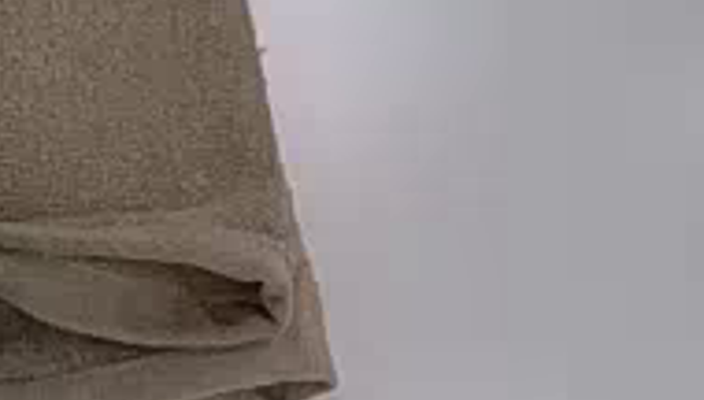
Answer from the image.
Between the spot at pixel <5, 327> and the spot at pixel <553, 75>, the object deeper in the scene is the spot at pixel <553, 75>.
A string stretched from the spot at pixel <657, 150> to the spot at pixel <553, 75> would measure 0.063 metres.
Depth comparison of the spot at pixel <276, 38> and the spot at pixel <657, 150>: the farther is the spot at pixel <657, 150>.
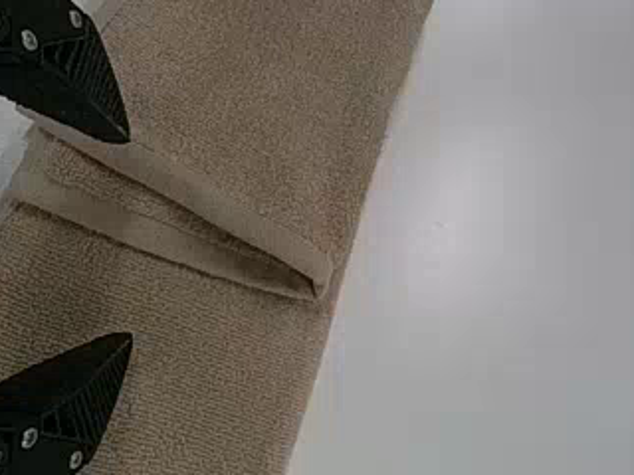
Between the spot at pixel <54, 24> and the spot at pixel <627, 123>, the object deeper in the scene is the spot at pixel <627, 123>.
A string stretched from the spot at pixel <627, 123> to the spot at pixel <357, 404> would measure 0.398 metres.
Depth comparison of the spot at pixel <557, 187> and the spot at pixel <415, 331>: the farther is the spot at pixel <557, 187>.
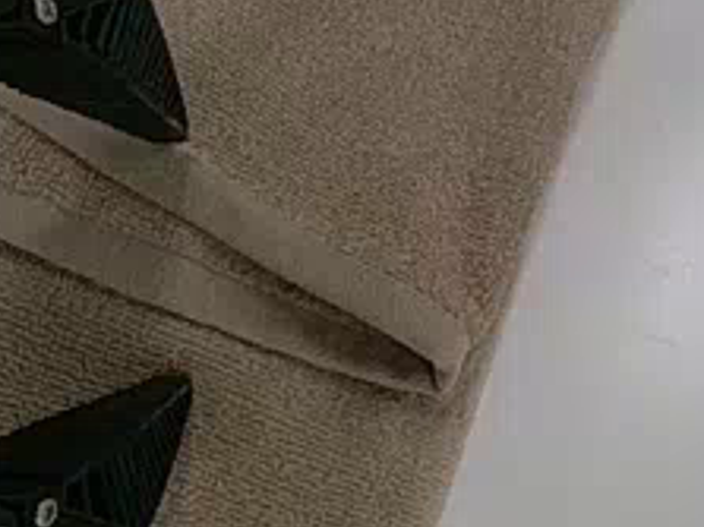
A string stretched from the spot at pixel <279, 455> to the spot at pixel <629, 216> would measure 0.163 metres.
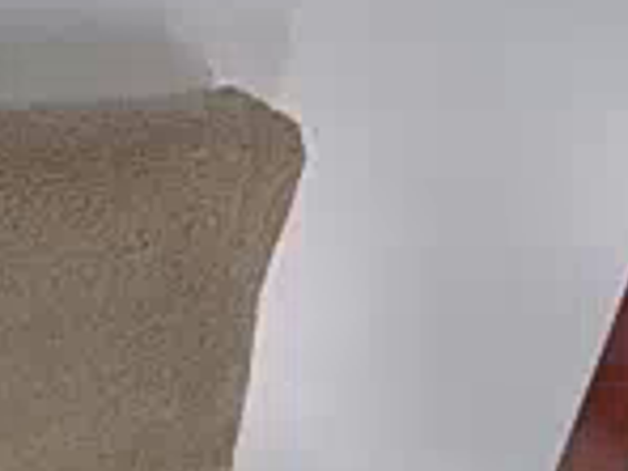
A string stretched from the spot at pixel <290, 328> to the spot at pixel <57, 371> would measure 0.123 metres.
